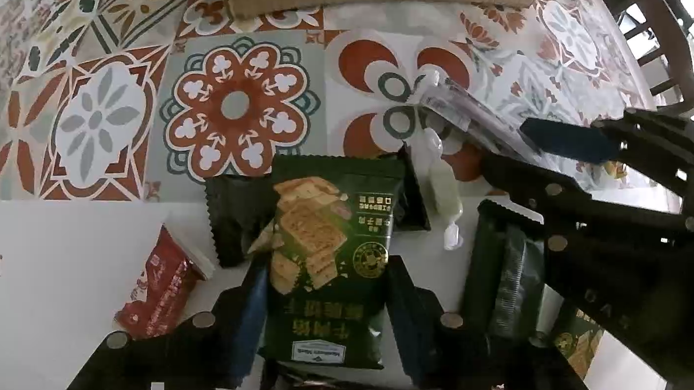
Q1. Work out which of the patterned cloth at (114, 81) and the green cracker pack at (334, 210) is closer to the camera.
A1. The green cracker pack.

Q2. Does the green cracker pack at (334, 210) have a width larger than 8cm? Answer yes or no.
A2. No.

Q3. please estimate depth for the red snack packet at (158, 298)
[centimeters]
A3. Around 10.1cm.

